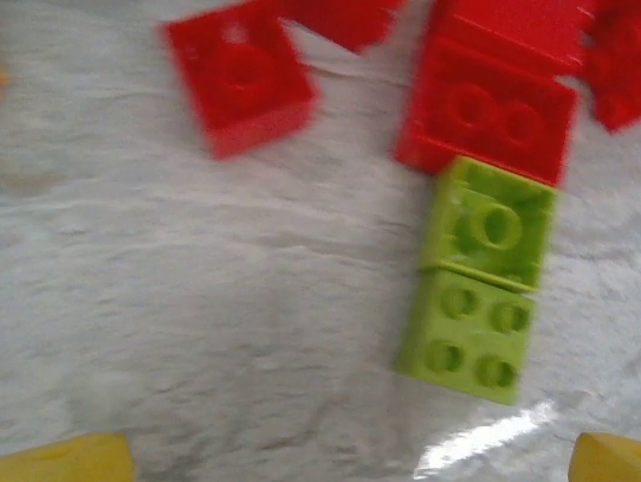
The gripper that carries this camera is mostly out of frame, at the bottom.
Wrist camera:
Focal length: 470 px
Does the lime green bricks near (480, 286) lie left or right of the jaws? Return JSON.

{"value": "right"}

Could you tell me how far to the left or right the red brick near (489, 107) is from the fingers (mm)? A rough figure will do. Return JSON. Positive means right.

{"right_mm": 40}

Looking through the gripper camera, what's the vertical distance between the gripper's aim line and the red brick near (489, 107) (mm)? A rough figure will do. Return JSON. Count down as positive.

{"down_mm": -60}

Tool tip moves 100 millimeters along its heading. Still short of the red brick near (489, 107) afterwards? Return JSON.

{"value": false}

From the wrist camera's point of view, how high or low is the lime green bricks near (480, 286) relative to the gripper's aim (mm)? A rough figure will do. Return JSON. Count down as positive.

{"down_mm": -15}

What distance separates the lime green bricks near (480, 286) from the camera (mm)? A rough figure will do. Return JSON.

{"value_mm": 131}

